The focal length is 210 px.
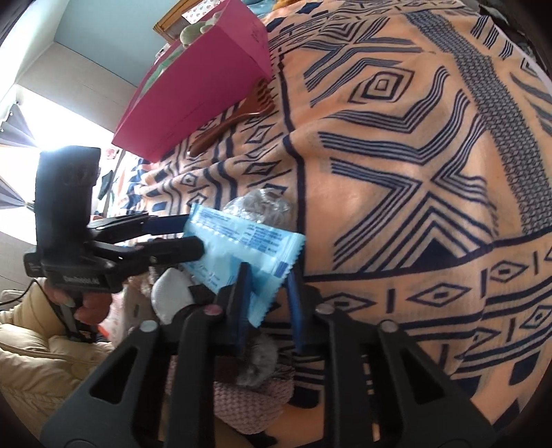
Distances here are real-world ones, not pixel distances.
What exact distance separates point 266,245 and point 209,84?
0.221 metres

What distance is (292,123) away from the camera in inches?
7.56

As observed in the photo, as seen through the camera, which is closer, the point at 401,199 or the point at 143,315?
the point at 401,199

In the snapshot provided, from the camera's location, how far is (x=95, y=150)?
0.151 m

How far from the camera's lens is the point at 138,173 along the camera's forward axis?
0.432 metres

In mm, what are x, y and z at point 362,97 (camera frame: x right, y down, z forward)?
(84, -105, 152)

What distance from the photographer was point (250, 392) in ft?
0.341

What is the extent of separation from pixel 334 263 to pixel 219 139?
0.674 ft

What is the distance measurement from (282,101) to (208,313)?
0.216 meters

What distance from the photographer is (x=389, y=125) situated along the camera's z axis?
0.133m

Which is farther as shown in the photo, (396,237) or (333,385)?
(396,237)

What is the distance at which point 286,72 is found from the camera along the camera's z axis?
0.220 metres

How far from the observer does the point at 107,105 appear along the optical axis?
5.844ft

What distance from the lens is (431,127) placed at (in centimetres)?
11.2

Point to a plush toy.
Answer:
(193, 31)

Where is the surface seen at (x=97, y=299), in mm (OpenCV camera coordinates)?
(-162, 80, 142)

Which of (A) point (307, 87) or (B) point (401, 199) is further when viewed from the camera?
(A) point (307, 87)

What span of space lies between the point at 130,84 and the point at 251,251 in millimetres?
3209
